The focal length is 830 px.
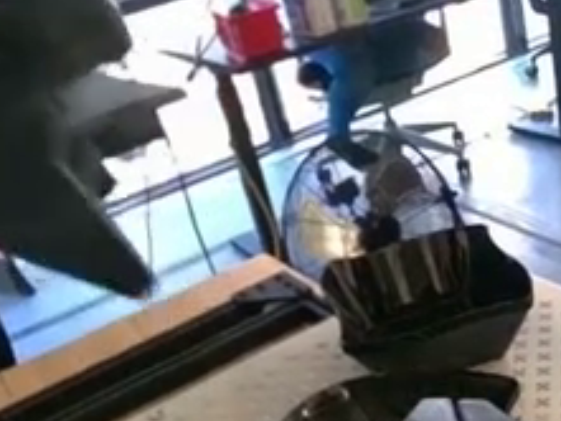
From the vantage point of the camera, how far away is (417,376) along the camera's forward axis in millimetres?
329

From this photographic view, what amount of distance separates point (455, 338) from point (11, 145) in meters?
0.190

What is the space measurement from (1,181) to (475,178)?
312.2cm

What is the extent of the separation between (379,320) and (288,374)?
57 mm

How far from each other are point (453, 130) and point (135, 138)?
2654 mm

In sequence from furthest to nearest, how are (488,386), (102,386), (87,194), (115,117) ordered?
1. (115,117)
2. (102,386)
3. (87,194)
4. (488,386)

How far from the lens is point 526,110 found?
373.9 centimetres

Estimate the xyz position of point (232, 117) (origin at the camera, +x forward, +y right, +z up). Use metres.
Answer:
(2.740, -0.145, 0.295)

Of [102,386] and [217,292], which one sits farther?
[217,292]

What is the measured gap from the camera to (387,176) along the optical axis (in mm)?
2423

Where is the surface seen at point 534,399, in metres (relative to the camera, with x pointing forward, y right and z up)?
(0.331, 0.107, -0.079)

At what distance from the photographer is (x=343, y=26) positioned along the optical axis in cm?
243.4

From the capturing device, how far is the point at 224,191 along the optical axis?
366.5cm

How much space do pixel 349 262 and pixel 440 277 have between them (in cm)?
4.7

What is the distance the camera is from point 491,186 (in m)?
3.183

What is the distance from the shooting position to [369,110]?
3.148 meters

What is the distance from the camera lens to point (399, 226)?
2.293 m

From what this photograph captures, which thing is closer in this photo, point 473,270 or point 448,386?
point 448,386

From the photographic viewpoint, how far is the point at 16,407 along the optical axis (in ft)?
2.419

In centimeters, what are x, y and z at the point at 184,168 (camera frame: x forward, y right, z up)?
(367.1, -40.2, 17.4)

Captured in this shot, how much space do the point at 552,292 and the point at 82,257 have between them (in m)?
0.228

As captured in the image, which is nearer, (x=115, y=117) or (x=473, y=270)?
(x=473, y=270)

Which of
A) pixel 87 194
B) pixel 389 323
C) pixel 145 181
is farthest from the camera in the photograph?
pixel 145 181
